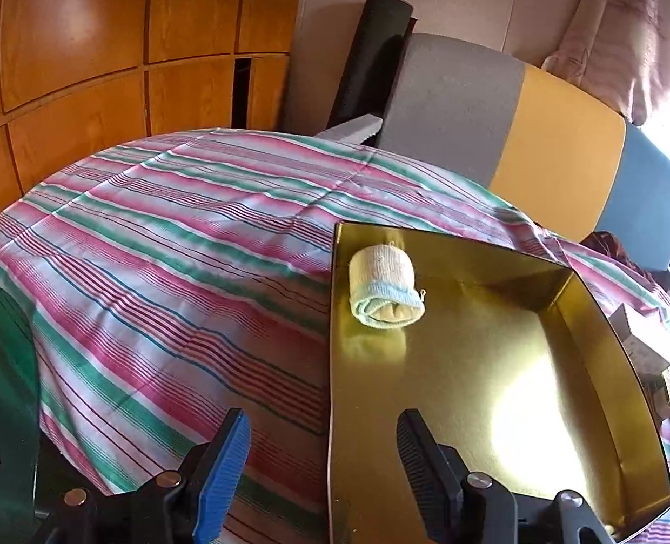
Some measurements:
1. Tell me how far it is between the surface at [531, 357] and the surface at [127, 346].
approx. 344 mm
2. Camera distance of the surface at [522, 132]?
approx. 823 mm
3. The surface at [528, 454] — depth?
approx. 187 mm
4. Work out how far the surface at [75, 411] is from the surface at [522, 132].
approx. 1117 mm
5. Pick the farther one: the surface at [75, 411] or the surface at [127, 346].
the surface at [127, 346]
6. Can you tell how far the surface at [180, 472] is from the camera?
approx. 65 mm
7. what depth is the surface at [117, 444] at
approx. 152 mm
